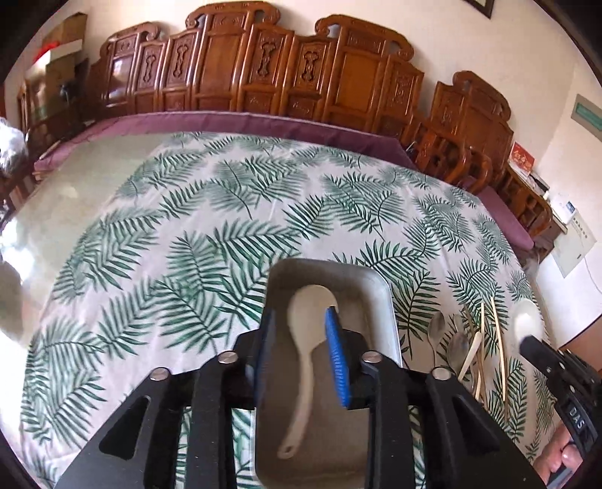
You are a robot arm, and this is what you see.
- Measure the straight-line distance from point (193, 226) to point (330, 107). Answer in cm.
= 102.7
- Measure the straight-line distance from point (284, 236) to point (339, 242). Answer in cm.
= 7.8
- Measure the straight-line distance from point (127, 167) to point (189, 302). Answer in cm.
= 38.1
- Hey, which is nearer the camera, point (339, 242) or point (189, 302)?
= point (189, 302)
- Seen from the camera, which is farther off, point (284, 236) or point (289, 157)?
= point (289, 157)
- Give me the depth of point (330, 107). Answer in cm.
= 98.2
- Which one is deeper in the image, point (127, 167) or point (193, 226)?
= point (127, 167)
